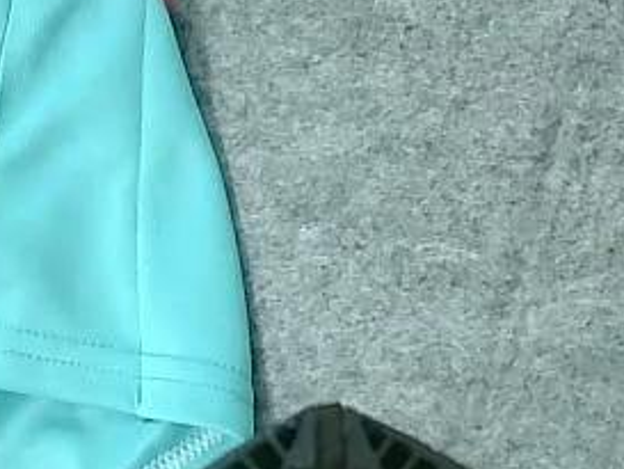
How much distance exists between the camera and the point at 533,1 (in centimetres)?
29.2

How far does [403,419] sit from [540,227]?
2.48 inches

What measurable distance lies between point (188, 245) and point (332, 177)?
46mm

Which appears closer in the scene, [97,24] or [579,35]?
[579,35]

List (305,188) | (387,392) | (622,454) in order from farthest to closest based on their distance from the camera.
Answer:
1. (305,188)
2. (387,392)
3. (622,454)

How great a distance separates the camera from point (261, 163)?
30.8 cm

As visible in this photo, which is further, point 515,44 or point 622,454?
point 515,44

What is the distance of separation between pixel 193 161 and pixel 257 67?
0.04 m

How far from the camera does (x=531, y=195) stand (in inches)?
10.86

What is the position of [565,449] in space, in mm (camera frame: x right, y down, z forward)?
(64, 54, 253)

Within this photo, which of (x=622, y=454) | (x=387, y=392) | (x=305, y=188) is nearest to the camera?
(x=622, y=454)

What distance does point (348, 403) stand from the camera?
0.907 feet

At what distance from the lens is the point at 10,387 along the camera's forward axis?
29.8 cm

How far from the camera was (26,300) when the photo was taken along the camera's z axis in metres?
0.30

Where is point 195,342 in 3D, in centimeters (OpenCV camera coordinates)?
(-3.2, 3.0, 28.7)

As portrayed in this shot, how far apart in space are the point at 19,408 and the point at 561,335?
0.507 ft

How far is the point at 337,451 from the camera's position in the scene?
4.91 inches

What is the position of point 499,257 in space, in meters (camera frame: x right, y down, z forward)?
(0.050, 0.006, 0.274)

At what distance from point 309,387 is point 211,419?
0.090ft

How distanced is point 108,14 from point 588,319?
167mm

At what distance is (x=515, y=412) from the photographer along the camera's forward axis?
261mm

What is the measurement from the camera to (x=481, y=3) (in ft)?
0.97
